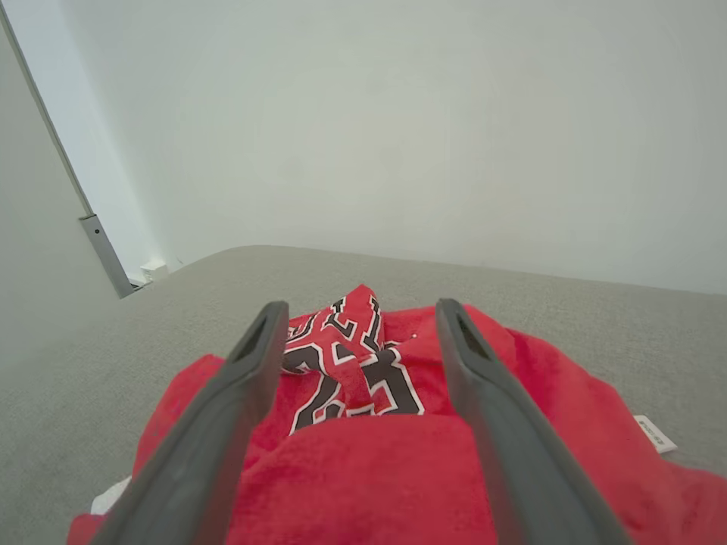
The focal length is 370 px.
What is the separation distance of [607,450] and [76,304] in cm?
125.0

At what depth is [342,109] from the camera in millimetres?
646

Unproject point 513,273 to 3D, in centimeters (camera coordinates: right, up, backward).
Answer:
(17.6, -0.1, -42.8)

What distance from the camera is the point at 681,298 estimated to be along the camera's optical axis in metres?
0.326

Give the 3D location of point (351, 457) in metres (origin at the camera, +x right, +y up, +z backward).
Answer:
(-0.006, -0.093, -0.180)

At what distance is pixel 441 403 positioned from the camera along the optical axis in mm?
213

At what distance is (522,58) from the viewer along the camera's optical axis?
0.483 m

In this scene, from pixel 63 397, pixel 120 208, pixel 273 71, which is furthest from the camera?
pixel 120 208

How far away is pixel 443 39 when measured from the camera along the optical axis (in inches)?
20.67

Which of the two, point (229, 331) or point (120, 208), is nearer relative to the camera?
point (229, 331)

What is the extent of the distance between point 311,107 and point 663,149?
0.532 m

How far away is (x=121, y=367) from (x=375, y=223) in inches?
17.97

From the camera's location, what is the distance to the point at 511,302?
362 millimetres

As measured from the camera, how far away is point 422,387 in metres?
0.219

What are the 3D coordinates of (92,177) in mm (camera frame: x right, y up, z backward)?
(-751, 263, -1048)

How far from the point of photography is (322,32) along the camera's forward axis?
24.22 inches

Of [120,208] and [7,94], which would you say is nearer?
[7,94]

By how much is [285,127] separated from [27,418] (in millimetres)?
588

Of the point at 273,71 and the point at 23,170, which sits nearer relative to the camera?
the point at 273,71

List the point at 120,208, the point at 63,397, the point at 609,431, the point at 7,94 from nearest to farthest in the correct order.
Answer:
1. the point at 609,431
2. the point at 63,397
3. the point at 7,94
4. the point at 120,208

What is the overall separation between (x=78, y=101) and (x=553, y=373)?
4.219 ft

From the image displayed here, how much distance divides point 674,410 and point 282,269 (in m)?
0.482

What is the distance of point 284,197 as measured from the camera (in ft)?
2.602
